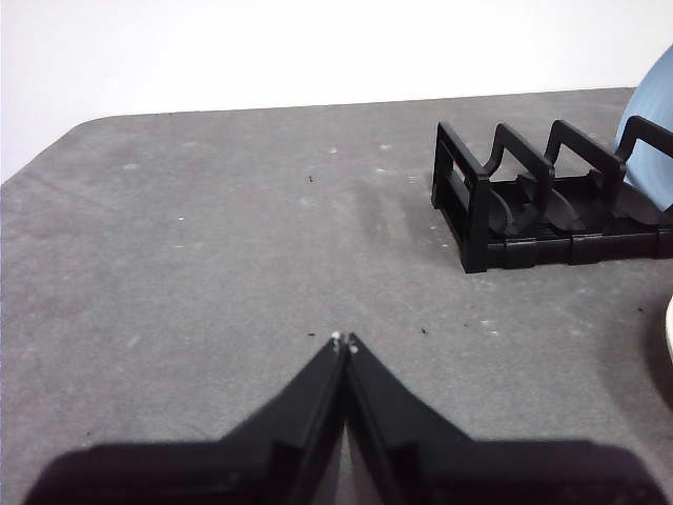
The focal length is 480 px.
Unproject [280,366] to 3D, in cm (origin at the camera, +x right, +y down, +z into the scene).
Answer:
(-3.9, 6.8, 28.6)

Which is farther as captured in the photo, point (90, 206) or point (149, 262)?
point (90, 206)

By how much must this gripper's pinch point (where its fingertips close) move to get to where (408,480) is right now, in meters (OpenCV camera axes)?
(0.008, 0.001, -0.073)

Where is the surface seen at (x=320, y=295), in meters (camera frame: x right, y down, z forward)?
(-0.018, 0.030, 0.343)

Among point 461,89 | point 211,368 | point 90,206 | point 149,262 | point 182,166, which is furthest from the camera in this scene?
point 461,89

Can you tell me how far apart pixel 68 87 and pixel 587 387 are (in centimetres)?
77.1

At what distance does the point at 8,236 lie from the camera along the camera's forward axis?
42.9cm

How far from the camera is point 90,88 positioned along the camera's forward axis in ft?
2.344

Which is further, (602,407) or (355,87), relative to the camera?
(355,87)

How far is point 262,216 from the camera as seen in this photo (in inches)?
17.58

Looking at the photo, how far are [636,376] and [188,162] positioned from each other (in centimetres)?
49.0

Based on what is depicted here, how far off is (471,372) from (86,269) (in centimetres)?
30.1

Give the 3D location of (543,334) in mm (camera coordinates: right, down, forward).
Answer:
(126, 51, 304)

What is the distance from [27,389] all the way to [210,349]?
0.341 feet

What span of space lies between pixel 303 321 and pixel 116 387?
4.61 inches

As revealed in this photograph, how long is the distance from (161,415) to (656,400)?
0.268 m

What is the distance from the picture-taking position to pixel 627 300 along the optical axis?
1.080 feet

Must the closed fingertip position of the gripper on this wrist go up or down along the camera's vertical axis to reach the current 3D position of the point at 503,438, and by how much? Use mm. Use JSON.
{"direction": "down", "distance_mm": 66}

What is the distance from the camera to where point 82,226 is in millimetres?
440

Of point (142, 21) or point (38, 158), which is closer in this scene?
point (38, 158)

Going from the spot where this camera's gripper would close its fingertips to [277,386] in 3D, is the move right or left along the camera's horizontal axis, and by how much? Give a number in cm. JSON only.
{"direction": "left", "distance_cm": 3.9}

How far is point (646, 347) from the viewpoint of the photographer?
0.292m

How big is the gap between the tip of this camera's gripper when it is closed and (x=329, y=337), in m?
0.176

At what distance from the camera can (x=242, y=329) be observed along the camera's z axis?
315 mm

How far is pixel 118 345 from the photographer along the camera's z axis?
0.306m

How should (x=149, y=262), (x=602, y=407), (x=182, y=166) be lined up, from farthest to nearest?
(x=182, y=166), (x=149, y=262), (x=602, y=407)

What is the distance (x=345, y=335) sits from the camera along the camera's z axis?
30.7 centimetres
